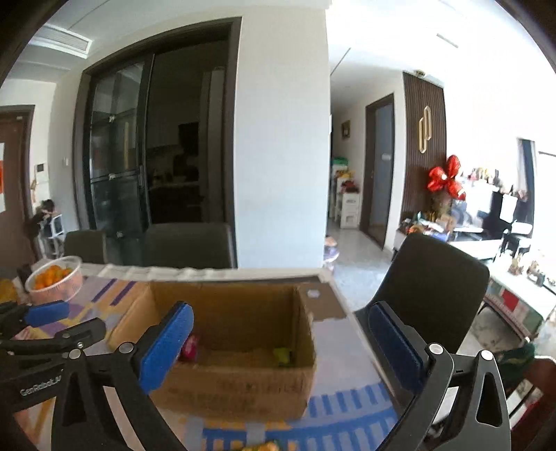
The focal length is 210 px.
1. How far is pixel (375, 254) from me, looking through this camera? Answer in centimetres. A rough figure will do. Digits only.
253
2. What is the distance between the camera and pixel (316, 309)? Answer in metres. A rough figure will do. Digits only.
0.47
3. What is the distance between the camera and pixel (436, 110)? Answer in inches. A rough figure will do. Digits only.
66
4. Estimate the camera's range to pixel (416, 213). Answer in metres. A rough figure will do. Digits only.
2.13
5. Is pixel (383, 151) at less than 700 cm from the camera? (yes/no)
yes
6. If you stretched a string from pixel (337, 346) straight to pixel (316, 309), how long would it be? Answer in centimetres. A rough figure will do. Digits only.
12
